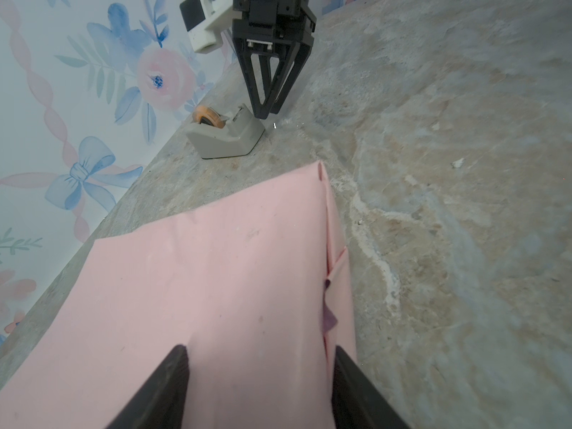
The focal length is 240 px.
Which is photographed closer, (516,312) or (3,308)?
(516,312)

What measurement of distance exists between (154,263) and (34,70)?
0.50 metres

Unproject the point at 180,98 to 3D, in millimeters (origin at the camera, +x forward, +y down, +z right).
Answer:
(577, -270, -264)

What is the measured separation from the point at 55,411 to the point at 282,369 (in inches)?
5.03

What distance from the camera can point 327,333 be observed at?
0.274 feet

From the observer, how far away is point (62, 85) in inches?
15.91

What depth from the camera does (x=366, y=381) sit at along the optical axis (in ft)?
0.25

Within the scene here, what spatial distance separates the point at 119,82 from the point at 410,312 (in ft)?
2.03

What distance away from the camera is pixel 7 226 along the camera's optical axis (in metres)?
0.36

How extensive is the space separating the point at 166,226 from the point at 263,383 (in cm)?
11.8

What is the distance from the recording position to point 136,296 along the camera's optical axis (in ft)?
0.43

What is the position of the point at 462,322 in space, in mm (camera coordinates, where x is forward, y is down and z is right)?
(132, 52, 89)

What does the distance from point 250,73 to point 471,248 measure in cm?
24.4

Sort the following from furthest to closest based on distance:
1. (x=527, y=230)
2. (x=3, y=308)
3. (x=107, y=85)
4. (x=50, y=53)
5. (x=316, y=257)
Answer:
(x=107, y=85) > (x=50, y=53) > (x=3, y=308) > (x=527, y=230) > (x=316, y=257)

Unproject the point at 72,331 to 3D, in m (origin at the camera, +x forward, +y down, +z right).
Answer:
(0.139, 0.070, -0.137)

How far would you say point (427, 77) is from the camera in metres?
0.25

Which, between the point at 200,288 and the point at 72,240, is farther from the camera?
the point at 72,240

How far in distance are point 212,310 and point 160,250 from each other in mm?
68

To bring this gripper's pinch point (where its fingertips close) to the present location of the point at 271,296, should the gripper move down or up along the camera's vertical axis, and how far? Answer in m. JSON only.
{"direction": "up", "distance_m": 0.024}

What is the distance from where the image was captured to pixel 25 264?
0.38m

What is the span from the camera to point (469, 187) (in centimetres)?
17.2

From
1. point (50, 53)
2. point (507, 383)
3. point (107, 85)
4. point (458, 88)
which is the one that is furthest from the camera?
point (107, 85)

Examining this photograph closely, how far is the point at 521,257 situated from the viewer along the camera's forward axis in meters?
0.14

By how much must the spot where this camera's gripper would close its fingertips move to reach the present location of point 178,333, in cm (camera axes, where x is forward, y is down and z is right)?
(1.2, -0.2, -3.8)

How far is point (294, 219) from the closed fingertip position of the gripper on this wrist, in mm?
54

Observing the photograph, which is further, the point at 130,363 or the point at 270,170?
the point at 270,170

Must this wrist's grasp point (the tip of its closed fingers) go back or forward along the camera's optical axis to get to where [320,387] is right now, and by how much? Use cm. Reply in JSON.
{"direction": "back", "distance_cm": 1.9}
